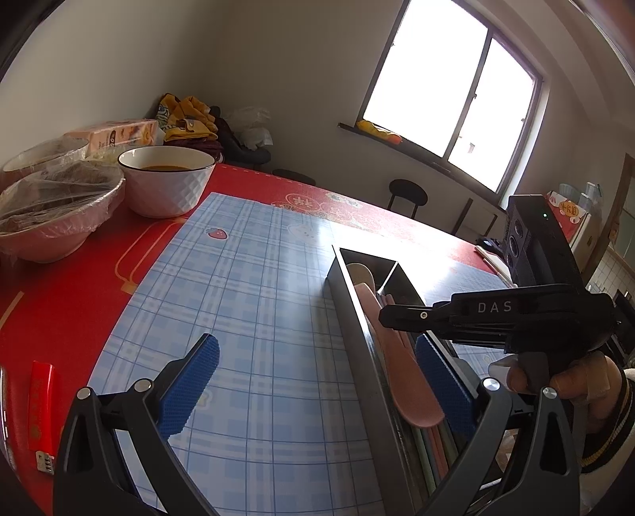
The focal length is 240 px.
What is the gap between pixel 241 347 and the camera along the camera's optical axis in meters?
0.176

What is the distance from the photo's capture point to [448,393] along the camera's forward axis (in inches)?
2.91

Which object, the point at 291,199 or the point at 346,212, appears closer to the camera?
the point at 291,199

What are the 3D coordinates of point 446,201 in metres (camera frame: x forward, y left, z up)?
(1.426, -0.872, 0.417)

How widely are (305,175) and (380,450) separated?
1294mm

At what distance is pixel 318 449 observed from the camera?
0.126 m

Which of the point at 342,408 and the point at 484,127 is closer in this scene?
the point at 342,408

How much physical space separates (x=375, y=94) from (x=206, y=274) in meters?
1.444

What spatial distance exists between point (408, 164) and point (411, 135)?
0.799 ft

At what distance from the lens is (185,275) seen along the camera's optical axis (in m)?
0.215

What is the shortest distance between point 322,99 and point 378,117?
0.387 m

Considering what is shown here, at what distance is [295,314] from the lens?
8.87 inches

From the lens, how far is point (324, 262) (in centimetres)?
31.9

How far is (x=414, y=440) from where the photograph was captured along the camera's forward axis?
14.2cm

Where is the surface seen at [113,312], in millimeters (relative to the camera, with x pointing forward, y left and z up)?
(147, 166, -40)

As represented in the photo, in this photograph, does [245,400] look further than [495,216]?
No

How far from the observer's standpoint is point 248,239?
0.997ft

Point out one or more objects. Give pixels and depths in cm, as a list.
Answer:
- plaid mat [253,301]: 22.1 cm
